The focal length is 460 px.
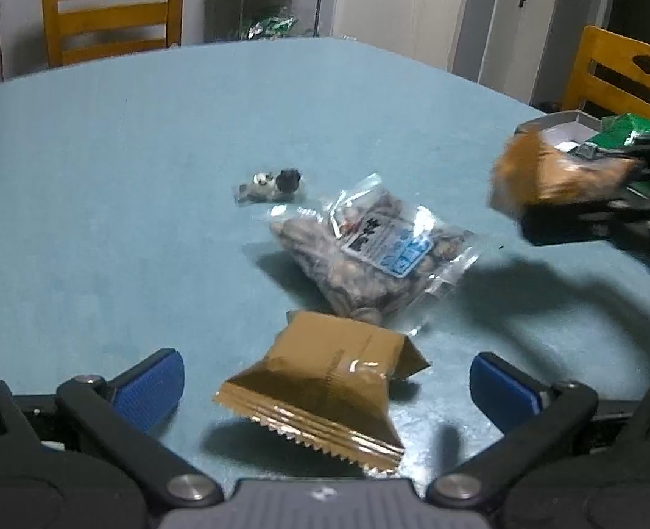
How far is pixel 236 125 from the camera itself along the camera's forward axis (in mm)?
366

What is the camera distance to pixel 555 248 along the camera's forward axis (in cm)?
27.6

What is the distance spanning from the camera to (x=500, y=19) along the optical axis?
2744mm

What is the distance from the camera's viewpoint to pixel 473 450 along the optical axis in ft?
0.516

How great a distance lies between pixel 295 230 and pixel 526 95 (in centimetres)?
367.0

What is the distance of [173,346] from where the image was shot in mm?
180

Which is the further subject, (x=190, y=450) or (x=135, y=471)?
(x=190, y=450)

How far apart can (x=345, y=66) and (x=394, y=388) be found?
0.504 meters

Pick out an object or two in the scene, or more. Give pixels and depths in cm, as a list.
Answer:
- gold foil packet (326, 388): 13.6 cm
- small dark wrapped candy (275, 187): 28.4 cm

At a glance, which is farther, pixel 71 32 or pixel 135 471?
pixel 71 32

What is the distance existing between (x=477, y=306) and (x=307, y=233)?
9.5 centimetres

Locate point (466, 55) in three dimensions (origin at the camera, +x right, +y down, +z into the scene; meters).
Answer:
(0.847, -1.232, 2.396)

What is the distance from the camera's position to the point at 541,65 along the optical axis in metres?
3.049

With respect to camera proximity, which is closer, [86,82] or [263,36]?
[86,82]

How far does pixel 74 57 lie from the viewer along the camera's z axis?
3.449ft

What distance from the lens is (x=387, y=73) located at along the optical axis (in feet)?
1.891

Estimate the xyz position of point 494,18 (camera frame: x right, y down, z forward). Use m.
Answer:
(1.076, -1.534, 2.402)

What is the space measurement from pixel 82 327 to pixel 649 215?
242 millimetres
